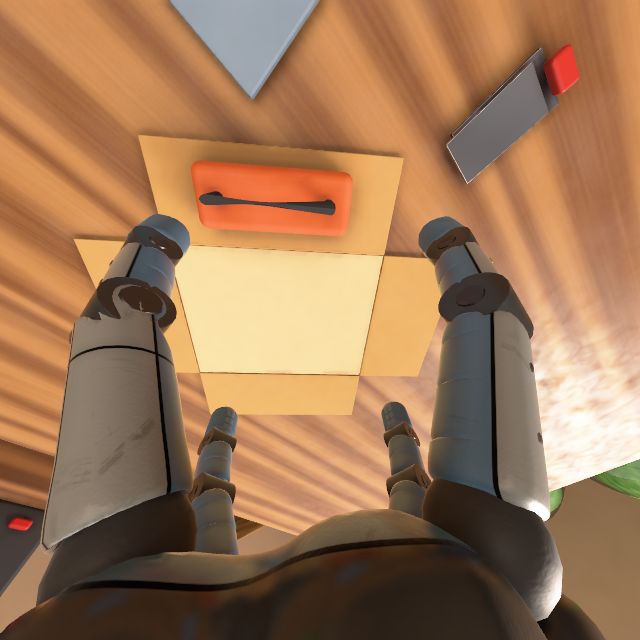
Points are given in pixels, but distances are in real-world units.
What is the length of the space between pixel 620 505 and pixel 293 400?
245.3 centimetres

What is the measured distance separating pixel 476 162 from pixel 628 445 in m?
0.67

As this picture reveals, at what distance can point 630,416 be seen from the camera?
41.3 cm

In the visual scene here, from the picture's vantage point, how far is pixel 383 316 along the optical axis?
0.28m

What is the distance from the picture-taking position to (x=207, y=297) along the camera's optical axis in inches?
10.19

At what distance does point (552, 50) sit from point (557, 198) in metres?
0.11

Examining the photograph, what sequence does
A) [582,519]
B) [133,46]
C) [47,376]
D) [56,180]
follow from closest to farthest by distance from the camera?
[133,46] < [56,180] < [47,376] < [582,519]

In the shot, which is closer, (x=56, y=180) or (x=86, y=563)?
(x=86, y=563)

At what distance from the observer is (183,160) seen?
19.4cm

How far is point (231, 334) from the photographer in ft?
0.94

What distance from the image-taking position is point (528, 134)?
0.20 m

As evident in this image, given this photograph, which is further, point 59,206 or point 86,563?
point 59,206

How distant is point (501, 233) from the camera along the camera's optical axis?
0.24 m

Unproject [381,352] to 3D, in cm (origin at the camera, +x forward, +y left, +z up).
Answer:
(30.8, -8.2, -4.3)

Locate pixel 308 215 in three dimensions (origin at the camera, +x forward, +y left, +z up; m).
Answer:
(0.196, 0.010, 0.089)

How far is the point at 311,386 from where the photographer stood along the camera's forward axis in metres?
0.33

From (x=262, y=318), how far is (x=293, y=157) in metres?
0.16

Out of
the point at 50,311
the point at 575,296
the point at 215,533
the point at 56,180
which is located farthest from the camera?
the point at 575,296

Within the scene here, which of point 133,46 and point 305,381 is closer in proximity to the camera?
point 133,46

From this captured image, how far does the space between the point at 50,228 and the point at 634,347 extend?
725 millimetres

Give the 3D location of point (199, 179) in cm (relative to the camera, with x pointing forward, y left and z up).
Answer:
(18.0, 9.4, 10.9)

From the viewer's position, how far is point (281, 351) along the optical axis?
302 millimetres

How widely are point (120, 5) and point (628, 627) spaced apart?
2.75m
